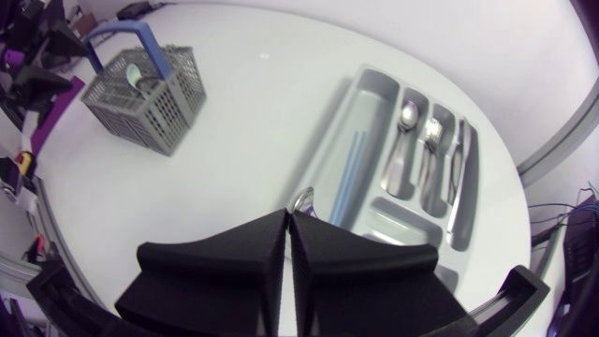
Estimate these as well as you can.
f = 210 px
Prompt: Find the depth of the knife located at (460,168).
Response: 11.6 in

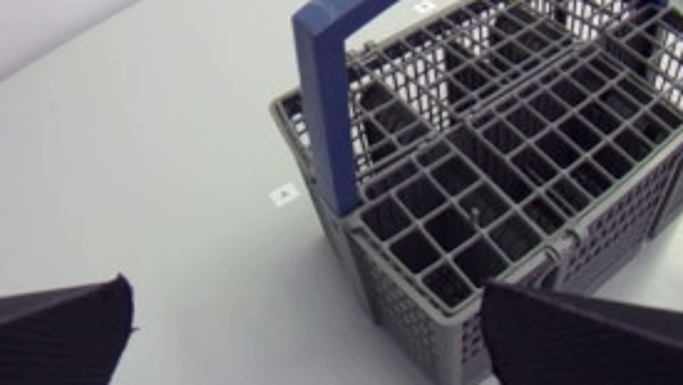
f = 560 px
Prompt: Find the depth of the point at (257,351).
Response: 12.9 in

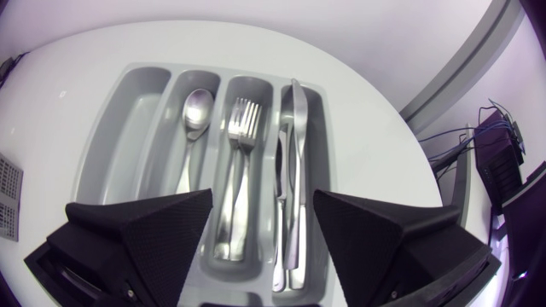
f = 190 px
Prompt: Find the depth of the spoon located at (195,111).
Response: 9.2 in

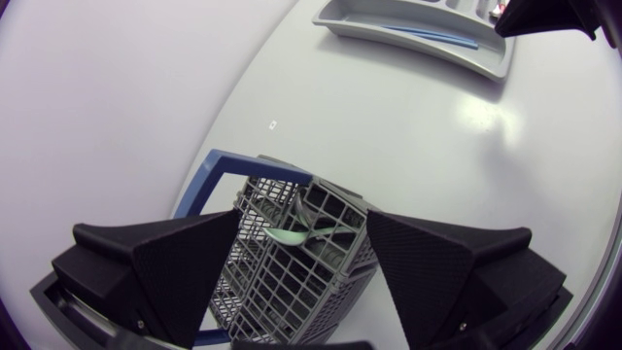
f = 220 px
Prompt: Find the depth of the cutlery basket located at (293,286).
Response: 6.7 in

